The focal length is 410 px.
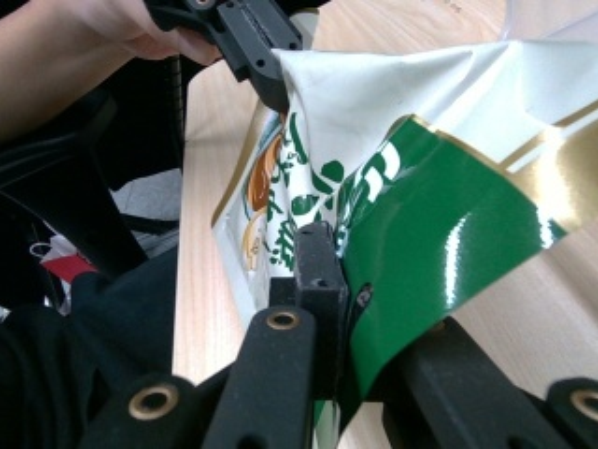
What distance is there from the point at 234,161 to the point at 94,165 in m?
0.18

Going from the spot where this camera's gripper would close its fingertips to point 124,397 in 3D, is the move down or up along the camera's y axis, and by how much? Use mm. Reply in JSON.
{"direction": "down", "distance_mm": 17}

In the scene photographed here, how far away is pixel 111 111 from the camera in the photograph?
1.285 feet

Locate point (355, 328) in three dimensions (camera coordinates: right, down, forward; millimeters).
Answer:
(11, 19, 76)

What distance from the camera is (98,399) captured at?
276mm

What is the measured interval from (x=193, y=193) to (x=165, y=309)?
0.298ft

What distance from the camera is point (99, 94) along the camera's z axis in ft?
1.28

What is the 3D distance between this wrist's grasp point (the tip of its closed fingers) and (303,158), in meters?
0.03

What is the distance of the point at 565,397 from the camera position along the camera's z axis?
5.5 cm

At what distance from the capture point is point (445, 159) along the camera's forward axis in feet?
0.23

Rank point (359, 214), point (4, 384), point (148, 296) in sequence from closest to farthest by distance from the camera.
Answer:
point (359, 214) → point (4, 384) → point (148, 296)

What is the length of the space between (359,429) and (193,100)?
1.211ft

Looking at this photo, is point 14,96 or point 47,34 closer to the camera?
point 47,34

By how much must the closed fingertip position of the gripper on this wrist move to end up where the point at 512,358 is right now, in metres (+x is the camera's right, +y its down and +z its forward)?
(0.076, 0.045, 0.045)

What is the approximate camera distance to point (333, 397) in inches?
3.19

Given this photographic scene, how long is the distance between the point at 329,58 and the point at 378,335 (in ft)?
0.23

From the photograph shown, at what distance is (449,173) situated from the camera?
70mm

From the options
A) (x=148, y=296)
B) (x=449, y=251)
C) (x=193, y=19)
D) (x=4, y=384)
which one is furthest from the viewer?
(x=148, y=296)

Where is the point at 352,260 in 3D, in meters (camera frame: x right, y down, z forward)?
(0.011, 0.007, 0.084)

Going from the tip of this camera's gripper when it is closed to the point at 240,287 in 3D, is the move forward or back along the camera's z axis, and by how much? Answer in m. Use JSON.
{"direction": "forward", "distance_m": 0.121}

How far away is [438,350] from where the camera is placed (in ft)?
0.21

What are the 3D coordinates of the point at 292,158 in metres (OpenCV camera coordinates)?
(-0.002, -0.022, 0.135)

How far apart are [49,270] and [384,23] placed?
1.11m

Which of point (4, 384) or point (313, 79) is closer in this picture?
point (313, 79)

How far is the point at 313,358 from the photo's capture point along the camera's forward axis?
61 millimetres

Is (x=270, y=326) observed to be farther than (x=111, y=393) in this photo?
No
